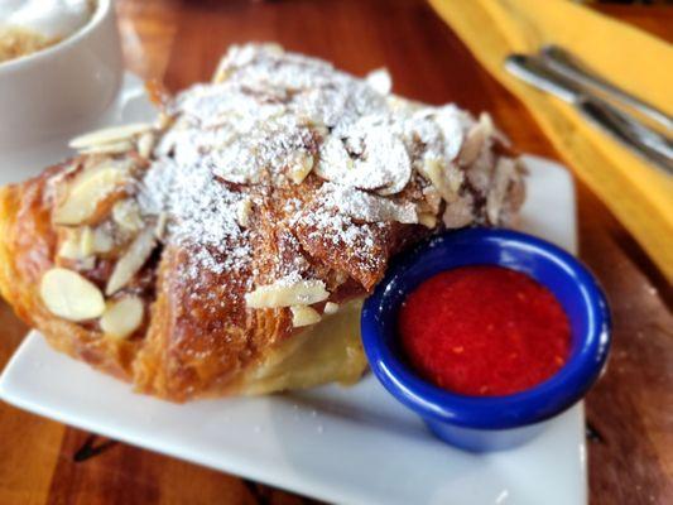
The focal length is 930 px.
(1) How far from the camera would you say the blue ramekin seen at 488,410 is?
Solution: 22.3 centimeters
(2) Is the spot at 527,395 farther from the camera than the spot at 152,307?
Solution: no
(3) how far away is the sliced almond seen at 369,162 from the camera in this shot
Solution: 25.4 centimeters
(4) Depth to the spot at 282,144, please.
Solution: 25.6 centimeters
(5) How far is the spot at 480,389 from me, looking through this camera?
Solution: 23.2 centimeters
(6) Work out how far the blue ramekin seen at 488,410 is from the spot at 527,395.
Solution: 1.0 centimeters
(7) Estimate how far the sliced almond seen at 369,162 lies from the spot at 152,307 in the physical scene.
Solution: 7.2 centimeters
